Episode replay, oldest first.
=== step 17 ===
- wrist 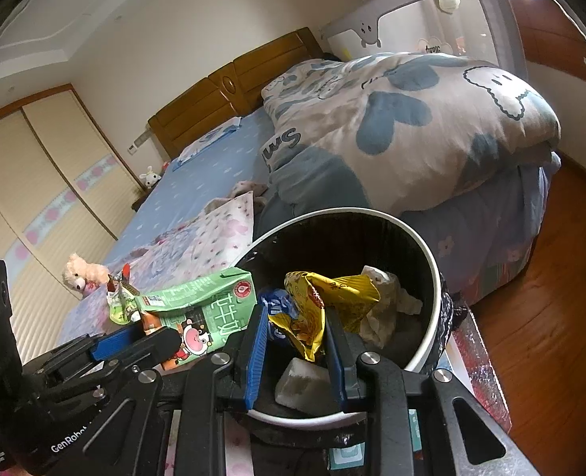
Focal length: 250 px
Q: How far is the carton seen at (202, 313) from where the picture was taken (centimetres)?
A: approximately 14.4 centimetres
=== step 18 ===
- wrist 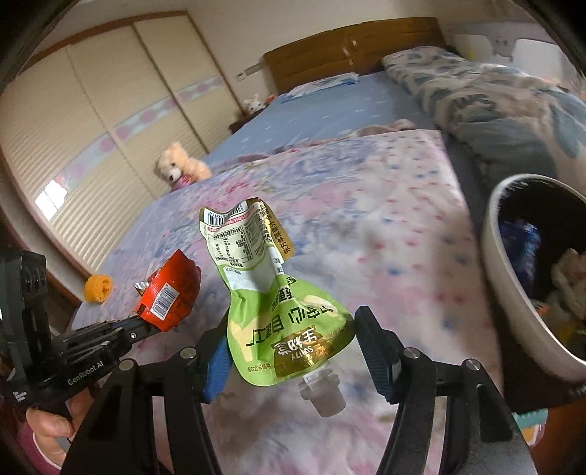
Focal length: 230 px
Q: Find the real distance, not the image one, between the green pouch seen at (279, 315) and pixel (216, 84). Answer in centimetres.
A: approximately 273.3 centimetres
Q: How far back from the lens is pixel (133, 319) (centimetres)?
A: approximately 14.2 centimetres
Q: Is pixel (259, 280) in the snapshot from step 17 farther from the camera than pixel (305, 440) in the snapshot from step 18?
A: yes
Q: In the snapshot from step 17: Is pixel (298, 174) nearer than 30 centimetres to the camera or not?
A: no
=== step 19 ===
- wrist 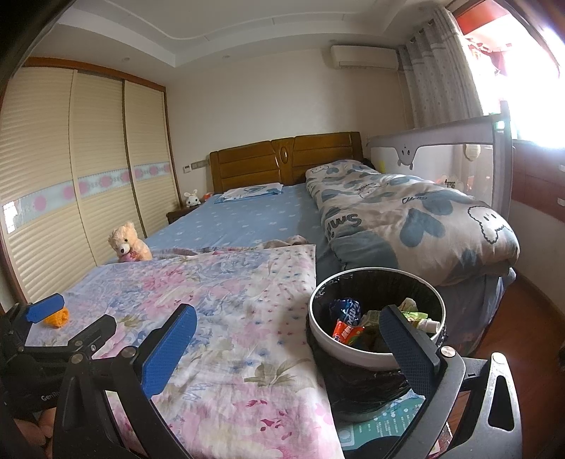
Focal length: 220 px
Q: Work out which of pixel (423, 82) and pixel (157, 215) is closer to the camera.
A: pixel (423, 82)
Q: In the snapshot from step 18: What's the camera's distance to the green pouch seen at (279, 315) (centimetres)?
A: approximately 9.7 centimetres
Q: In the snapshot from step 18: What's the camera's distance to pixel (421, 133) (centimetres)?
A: approximately 29.5 centimetres
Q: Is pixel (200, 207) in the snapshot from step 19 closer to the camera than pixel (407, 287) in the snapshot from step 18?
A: no
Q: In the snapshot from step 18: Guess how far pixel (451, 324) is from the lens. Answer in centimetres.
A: approximately 11.2 centimetres
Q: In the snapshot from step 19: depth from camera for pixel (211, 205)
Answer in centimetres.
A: approximately 196.6 centimetres
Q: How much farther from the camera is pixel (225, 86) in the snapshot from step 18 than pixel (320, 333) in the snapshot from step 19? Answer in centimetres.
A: 176.7 centimetres
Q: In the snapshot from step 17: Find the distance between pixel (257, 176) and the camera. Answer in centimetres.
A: approximately 73.8 centimetres
